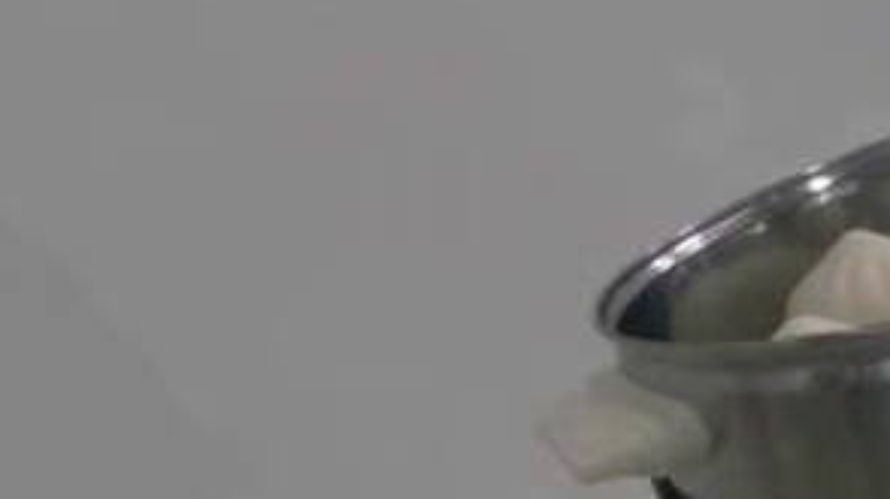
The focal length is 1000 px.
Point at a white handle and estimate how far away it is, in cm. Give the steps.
Pixel: (622, 430)
Opposite edges: (572, 471), (673, 400)
Size in the image = √((673 - 572)² + (471 - 400)²) = 123 px
Physical size ≈ 4.3 cm
Distance from the camera = focal length · physical size / size in the image = 1000 · 4.3 / 123 = 35.0 cm
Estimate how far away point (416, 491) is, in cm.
69.7
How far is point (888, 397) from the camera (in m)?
0.274
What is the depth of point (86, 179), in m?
0.636
